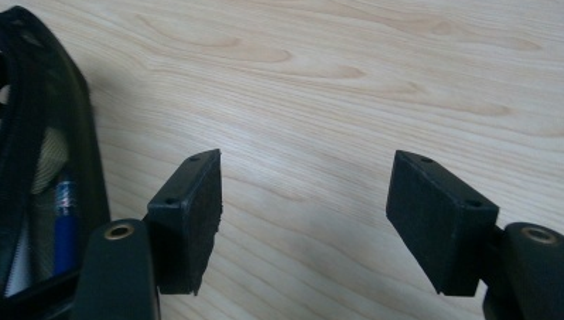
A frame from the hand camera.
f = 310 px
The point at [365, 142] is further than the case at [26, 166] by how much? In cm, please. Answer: The point at [365, 142] sits 6.9 cm further back.
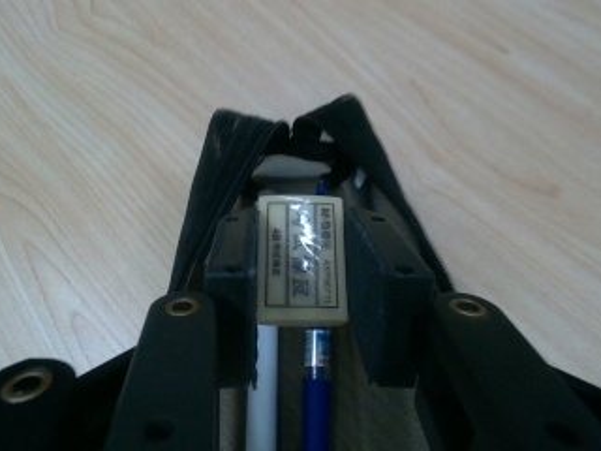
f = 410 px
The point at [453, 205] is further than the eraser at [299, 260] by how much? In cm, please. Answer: The point at [453, 205] sits 11.2 cm further back.
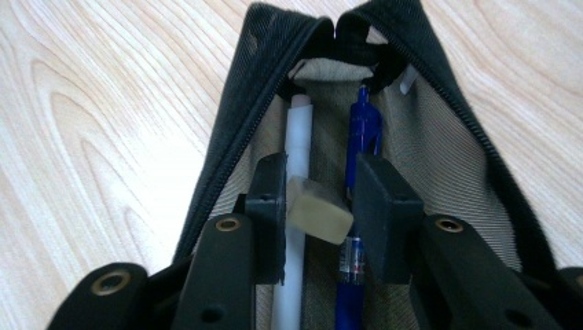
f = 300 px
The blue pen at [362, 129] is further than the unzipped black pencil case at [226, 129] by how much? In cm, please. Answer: The blue pen at [362, 129] sits 5.1 cm further back.
